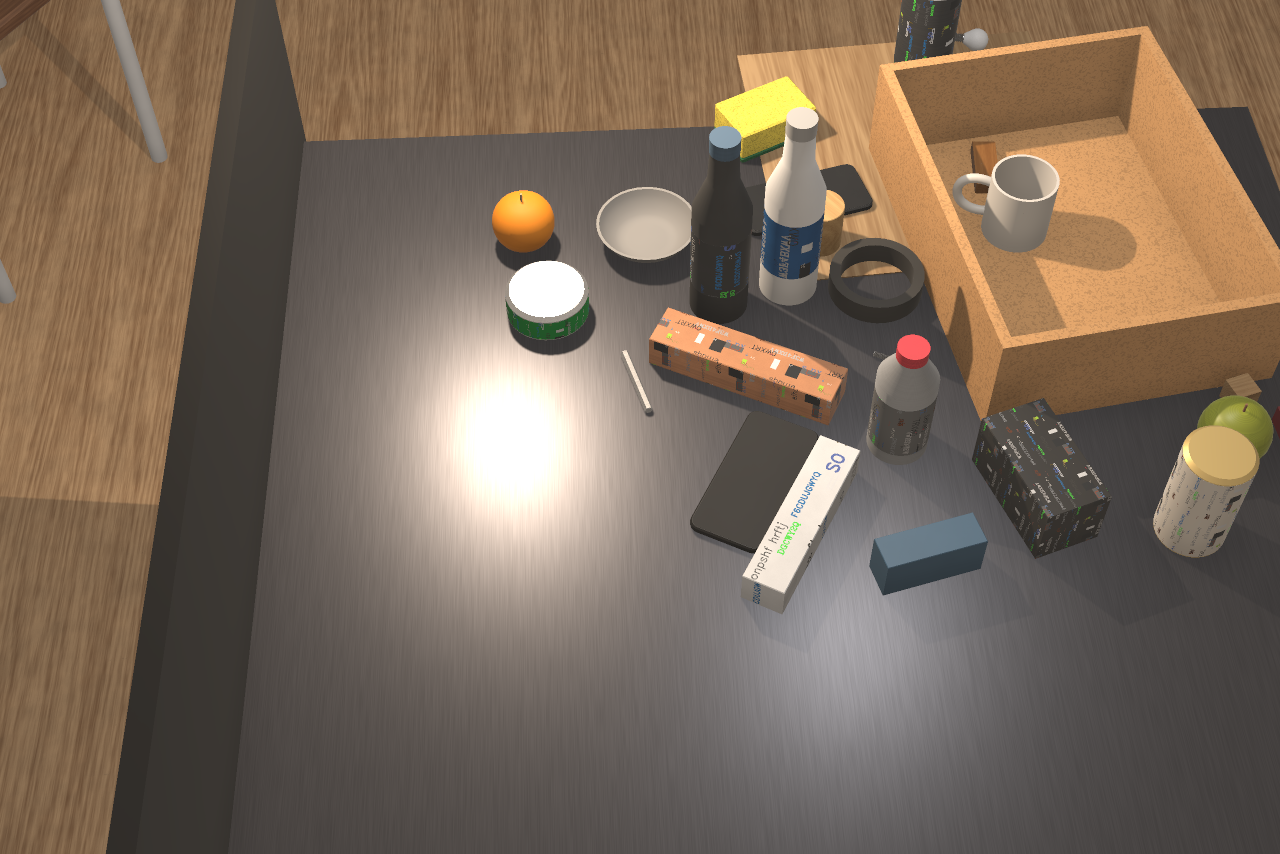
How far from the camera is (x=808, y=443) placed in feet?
5.45

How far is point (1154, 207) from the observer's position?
6.080ft

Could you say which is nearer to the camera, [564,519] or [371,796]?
[371,796]

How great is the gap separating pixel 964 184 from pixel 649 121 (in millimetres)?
1335

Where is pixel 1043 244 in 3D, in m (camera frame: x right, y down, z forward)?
(0.427, -0.193, 1.822)

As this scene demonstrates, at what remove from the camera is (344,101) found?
3.10 meters

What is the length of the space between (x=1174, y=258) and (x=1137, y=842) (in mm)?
667

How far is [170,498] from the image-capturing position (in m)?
1.33

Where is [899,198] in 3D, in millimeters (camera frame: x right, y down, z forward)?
(276, -243, 1831)

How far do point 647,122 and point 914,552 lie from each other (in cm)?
167.3

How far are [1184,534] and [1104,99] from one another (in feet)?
1.91

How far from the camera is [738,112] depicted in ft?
6.21

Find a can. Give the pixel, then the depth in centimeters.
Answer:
[547,300], 173.9 centimeters

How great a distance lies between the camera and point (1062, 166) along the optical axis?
1892 mm

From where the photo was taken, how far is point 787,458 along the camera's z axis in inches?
64.95

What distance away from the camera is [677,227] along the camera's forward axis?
6.025 feet

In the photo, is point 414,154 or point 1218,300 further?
point 414,154

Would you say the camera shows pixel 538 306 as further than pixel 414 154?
No
